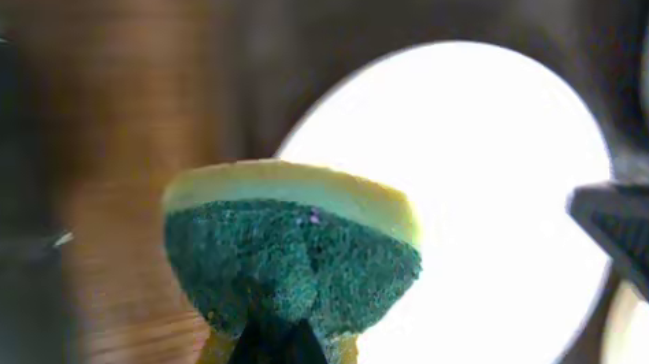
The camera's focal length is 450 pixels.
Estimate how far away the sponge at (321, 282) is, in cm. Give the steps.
True span ≈ 4.6 cm
Edges: (179, 278), (410, 285)
Apparent span = √((410 − 179)² + (285 − 278)²) = 231 px
Distance from the camera = focal length × true span ÷ apparent span = 450 × 4.6 ÷ 231 = 9.0 cm
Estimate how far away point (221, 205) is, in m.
0.084
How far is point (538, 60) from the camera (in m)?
0.220
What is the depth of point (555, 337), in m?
0.256
